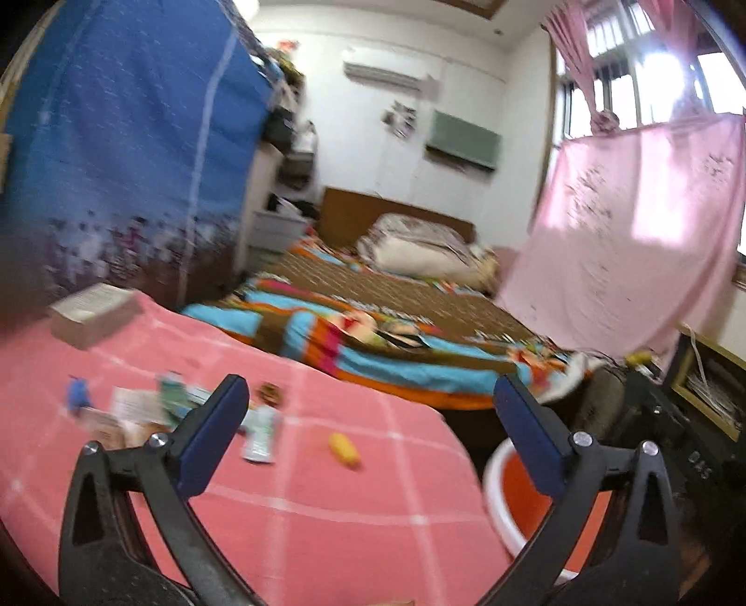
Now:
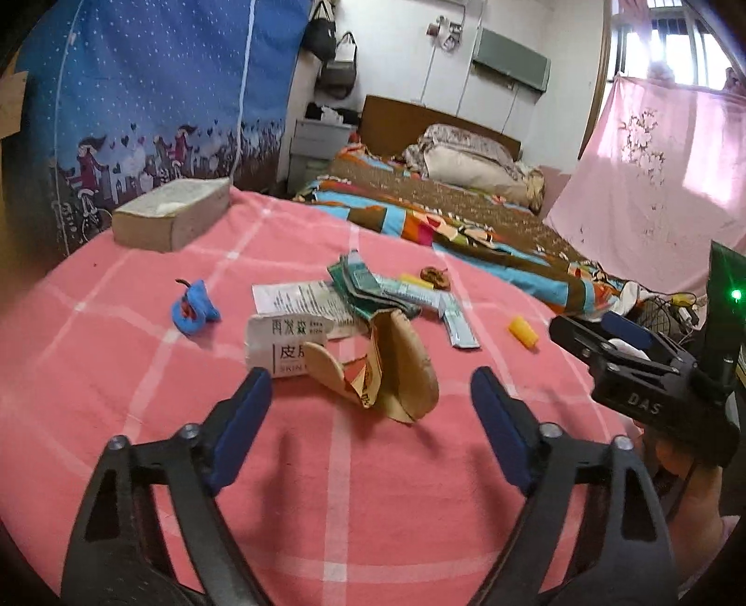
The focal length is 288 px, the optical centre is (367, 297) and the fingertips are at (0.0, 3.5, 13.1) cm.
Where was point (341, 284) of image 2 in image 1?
[163, 399]
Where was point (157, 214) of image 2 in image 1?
[75, 319]
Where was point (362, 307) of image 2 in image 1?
[172, 419]
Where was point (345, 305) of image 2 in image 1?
[162, 413]
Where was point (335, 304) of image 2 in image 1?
[160, 412]
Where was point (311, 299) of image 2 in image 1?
[144, 405]
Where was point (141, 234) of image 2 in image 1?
[65, 331]
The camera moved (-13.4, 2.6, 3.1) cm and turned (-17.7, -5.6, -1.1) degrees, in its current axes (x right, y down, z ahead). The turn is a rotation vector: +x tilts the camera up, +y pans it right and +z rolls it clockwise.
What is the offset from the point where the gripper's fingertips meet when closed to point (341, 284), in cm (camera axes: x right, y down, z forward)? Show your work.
Same point in image 1: (163, 399)
Lens distortion: too large to triangulate
Depth ≈ 18.1 cm
Right of the camera = (x − centre x) × depth / focal length = (341 − 367) × 18.1 / 288 = -1.6 cm
Down from the camera = (y − centre y) × depth / focal length = (284 − 297) × 18.1 / 288 = -0.8 cm
Offset = (right, down, depth) − fingertips = (-1.6, -0.8, 18.1) − (0.0, 3.5, 13.1) = (-1.6, -4.3, 5.0) cm
Between the fingers? no
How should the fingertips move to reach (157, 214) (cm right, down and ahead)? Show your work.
Same point in image 1: (75, 319)
Lens distortion: too large to triangulate
Depth ≈ 19.4 cm
Right of the camera ≈ -18.3 cm
Down from the camera ≈ -7.2 cm
Offset = (right, down, depth) − fingertips = (-18.3, -7.2, 19.4) − (0.0, 3.5, 13.1) = (-18.3, -10.7, 6.3) cm
Between the fingers? no
